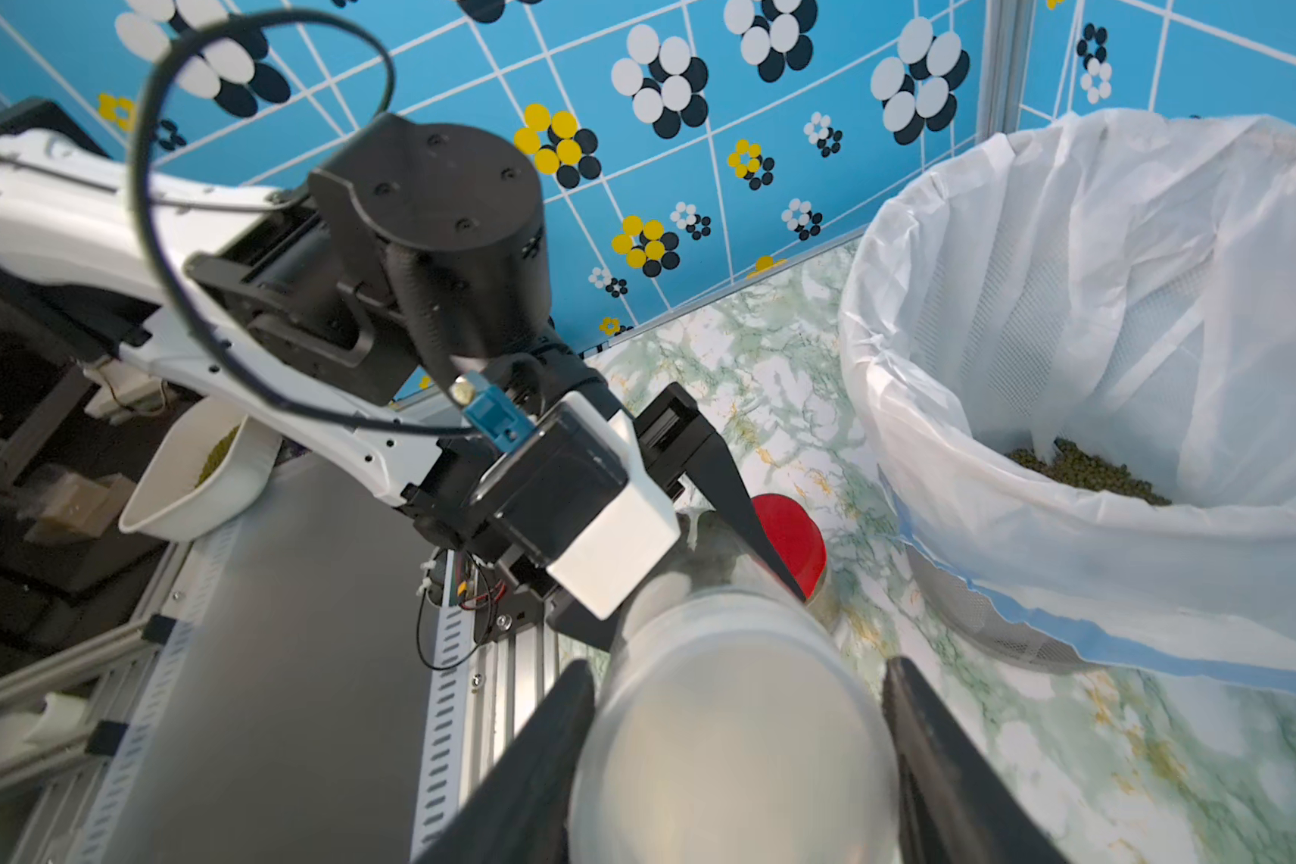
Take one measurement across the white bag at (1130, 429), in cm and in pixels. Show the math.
Real span ≈ 25.9 cm
Endpoints: (1130, 111), (1130, 663)
Apparent span = 663 − 111 = 552 px
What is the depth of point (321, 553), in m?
0.630
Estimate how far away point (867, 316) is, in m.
0.244
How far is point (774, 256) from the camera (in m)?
0.763
